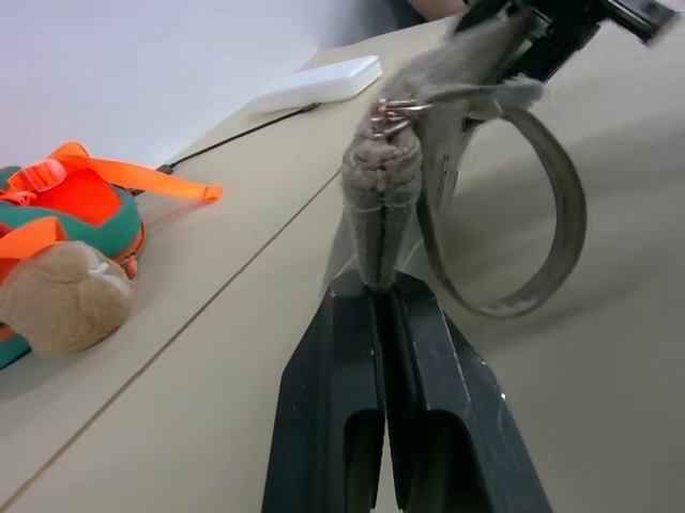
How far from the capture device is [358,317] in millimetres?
71

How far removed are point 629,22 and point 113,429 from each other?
28.1cm

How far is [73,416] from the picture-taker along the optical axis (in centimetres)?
22.7

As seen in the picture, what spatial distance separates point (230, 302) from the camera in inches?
10.15

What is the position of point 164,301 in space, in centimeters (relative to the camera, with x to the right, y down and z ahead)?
(-12.1, 3.1, 28.6)

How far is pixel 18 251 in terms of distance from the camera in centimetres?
25.2

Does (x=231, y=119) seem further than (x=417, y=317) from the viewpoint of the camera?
Yes

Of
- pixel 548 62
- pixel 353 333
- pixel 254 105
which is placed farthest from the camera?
pixel 254 105

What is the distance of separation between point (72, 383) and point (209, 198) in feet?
0.64

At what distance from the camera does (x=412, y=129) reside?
75 millimetres

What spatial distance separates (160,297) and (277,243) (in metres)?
0.09

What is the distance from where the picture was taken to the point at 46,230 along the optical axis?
260 millimetres

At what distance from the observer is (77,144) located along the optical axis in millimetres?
385

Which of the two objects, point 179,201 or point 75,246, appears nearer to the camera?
point 75,246

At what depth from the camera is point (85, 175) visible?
37.7 centimetres

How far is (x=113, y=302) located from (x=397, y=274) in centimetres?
24.7

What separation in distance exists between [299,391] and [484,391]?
2.7 centimetres

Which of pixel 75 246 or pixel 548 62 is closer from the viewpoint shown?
pixel 548 62

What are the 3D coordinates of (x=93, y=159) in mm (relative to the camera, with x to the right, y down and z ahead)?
(-222, -87, 374)

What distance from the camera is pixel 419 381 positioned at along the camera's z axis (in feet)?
0.20

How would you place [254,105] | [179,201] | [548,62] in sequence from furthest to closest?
1. [254,105]
2. [179,201]
3. [548,62]

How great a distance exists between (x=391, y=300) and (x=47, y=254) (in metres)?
0.26

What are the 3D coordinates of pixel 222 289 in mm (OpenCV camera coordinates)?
(-78, 21, 275)
